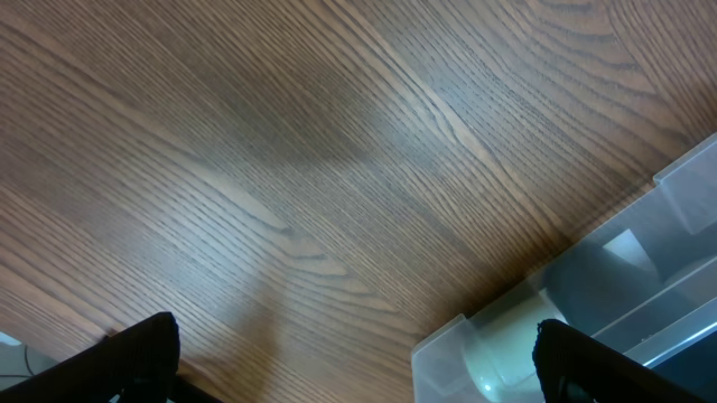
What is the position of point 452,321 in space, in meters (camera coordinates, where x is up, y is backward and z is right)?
(-0.117, -0.356, 0.090)

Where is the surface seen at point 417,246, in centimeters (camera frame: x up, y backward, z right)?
(-3.9, -32.5, 5.1)

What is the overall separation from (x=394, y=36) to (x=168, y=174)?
0.206 m

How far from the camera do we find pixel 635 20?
0.266 m

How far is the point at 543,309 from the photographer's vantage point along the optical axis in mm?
295

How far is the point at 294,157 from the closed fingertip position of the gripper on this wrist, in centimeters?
21.5

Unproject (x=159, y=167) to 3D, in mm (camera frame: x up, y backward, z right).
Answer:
(28, -290, -161)

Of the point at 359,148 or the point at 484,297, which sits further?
the point at 484,297

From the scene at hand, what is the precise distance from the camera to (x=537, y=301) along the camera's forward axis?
30.4cm

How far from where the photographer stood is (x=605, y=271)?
0.335m

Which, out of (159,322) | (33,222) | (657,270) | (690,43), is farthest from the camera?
(657,270)

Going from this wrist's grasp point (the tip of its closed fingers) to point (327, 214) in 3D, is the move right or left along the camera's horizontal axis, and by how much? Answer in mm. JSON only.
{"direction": "left", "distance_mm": 27}

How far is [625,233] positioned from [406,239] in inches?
7.85

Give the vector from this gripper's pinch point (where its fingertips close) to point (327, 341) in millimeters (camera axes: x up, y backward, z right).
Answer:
(-104, -263, -31)

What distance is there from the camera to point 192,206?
0.992ft

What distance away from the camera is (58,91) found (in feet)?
0.873

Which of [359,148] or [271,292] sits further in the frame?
[271,292]

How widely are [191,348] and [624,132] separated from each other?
0.437m

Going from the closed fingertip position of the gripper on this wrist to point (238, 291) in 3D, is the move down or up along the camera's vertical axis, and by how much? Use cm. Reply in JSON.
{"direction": "down", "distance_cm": 4.8}

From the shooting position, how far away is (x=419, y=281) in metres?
0.338

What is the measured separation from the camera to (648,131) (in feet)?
0.973

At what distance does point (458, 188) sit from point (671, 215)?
0.643ft

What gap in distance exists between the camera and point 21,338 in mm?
342

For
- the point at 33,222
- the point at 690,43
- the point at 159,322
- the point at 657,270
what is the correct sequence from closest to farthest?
1. the point at 159,322
2. the point at 690,43
3. the point at 33,222
4. the point at 657,270

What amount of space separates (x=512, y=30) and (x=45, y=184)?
15.09 inches

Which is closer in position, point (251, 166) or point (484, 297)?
point (251, 166)

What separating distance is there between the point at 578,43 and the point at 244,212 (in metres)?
0.293
